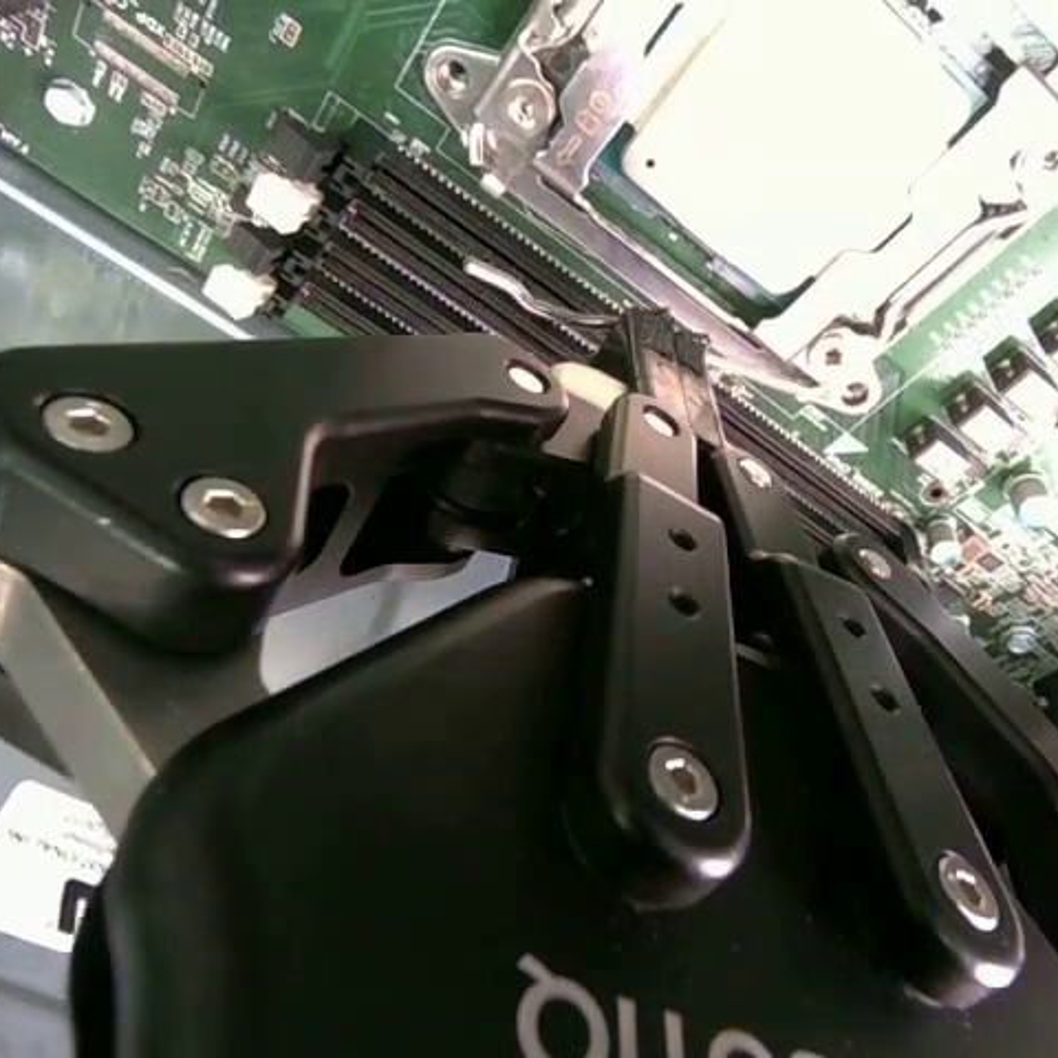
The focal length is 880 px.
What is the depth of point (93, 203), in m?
0.17
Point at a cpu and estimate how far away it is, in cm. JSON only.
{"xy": [805, 124], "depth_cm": 13.7}
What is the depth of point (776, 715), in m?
0.09
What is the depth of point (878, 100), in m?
0.13
